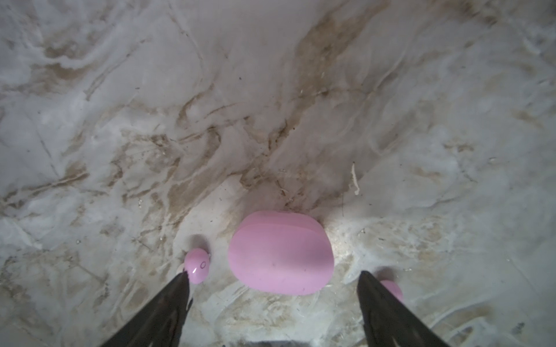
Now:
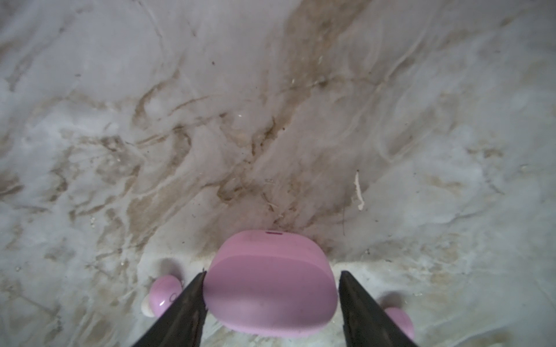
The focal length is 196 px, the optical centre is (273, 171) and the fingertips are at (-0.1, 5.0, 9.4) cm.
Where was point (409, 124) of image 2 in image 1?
[395, 124]
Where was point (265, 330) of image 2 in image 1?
[275, 287]
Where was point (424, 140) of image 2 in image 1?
[407, 137]
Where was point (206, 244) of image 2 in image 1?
[229, 222]
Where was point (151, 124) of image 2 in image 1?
[190, 125]
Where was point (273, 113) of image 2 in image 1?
[285, 116]
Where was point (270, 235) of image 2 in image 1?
[281, 214]
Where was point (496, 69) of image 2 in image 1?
[464, 81]
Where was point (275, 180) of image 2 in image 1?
[287, 169]
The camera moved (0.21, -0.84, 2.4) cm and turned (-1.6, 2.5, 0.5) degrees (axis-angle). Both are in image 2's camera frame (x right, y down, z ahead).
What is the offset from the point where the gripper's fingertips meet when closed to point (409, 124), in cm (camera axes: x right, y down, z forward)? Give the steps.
Match in image 1: (395, 124)
Lens distortion: small
Without the rotation = (395, 124) rotated by (1.6, -2.5, -0.5) degrees = (384, 118)
Shift in x = 384 - 409 = -25 px
Pixels from centre = 384 - 273 = 111 px
Depth = (focal length · move right - pixels from centre · move ahead) / shift = (196 · 0.21 - 111 · 2.4) / (-25) = (41.16 - 266.4) / (-25) = -225.24 / (-25) = 9.0 cm
Right of the camera ≈ 6.3 cm
Down from the camera ≈ -2.0 cm
From the fingertips = (right, down, depth) - fingertips = (6.3, -2.0, 9.0) - (-0.1, 5.0, 9.4) = (6.4, -7.0, -0.4) cm
Is that point where the fingertips would close? no
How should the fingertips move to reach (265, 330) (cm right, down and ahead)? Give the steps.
Match in image 1: (275, 287)
Lens distortion: small
Without the rotation = (275, 287) rotated by (1.6, -2.5, -0.5) degrees = (267, 280)
Shift in y = 280 - 330 = -50 px
Pixels from centre = 280 - 171 = 109 px
Depth = (focal length · move down - pixels from centre · move ahead) / shift = (196 · (-0.84) - 109 · 2.4) / (-50) = (-164.64 - 261.6) / (-50) = -426.24 / (-50) = 8.5 cm
Right of the camera ≈ -0.3 cm
Down from the camera ≈ 6.5 cm
From the fingertips = (right, down, depth) - fingertips = (-0.3, 6.5, 8.5) - (-0.1, 5.0, 9.4) = (-0.2, 1.5, -0.9) cm
Is that point where the fingertips would close? yes
